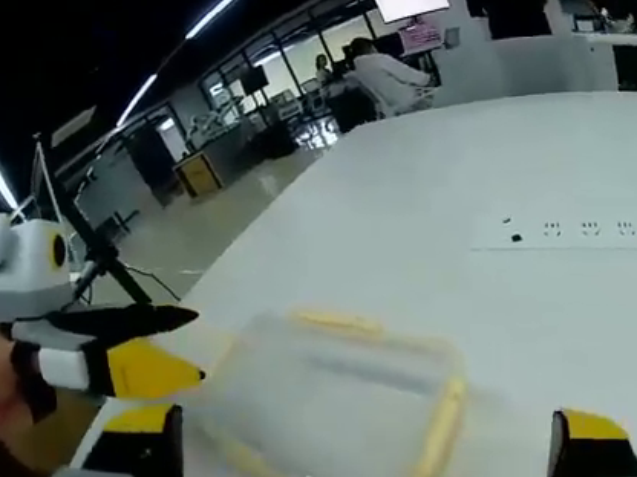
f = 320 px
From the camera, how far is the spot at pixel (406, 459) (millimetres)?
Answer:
Looks like 172 mm.
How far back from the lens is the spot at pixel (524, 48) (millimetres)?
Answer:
I'd estimate 594 mm.
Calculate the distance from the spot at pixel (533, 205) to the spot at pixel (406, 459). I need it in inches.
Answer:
My estimate is 12.0 in.
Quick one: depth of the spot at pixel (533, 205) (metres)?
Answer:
The camera is 0.313 m from the spot at pixel (533, 205).
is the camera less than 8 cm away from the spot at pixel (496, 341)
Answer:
Nope
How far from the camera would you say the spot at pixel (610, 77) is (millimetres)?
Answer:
It's 1347 mm away.
